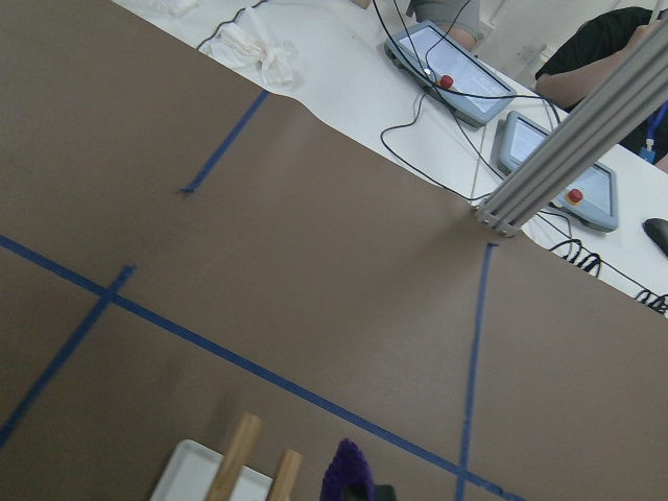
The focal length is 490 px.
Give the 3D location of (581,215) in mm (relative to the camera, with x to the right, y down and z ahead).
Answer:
(520, -80, 1021)

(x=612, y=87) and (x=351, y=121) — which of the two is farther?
(x=351, y=121)

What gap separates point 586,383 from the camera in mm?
653

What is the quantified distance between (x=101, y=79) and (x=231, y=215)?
0.822 ft

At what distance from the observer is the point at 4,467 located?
373 mm

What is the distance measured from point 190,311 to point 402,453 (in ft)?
0.862

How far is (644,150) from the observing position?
1525mm

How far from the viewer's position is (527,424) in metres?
0.581

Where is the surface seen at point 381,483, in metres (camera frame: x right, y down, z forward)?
(0.047, 0.231, 0.487)

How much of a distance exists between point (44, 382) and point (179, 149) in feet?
1.024

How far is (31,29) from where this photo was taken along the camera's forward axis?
0.620 metres

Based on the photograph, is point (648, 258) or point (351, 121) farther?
point (648, 258)

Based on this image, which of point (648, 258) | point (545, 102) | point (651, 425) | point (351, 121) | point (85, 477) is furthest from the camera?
point (545, 102)

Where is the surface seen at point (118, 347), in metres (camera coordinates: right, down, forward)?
(-0.202, 0.088, 0.453)

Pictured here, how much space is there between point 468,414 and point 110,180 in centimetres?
48.6

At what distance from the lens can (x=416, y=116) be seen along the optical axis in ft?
3.389

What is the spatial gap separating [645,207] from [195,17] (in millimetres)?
1116

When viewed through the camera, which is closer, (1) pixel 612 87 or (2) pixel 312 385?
(2) pixel 312 385

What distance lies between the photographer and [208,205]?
1.896 ft

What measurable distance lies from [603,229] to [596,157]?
0.500 metres

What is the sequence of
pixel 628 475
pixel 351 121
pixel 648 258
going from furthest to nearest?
1. pixel 648 258
2. pixel 351 121
3. pixel 628 475

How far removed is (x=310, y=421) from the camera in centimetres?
48.3

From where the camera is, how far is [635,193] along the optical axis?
3.975 feet
